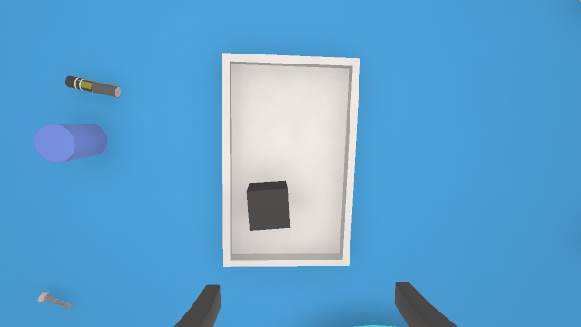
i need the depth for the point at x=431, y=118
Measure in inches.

Around 12.0 inches.

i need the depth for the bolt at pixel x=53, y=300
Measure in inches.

Around 11.9 inches.

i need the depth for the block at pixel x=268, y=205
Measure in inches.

Around 10.5 inches.

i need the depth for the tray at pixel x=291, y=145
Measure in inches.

Around 11.7 inches.

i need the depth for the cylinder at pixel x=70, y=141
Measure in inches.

Around 9.4 inches.

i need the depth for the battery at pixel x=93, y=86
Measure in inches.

Around 10.7 inches.

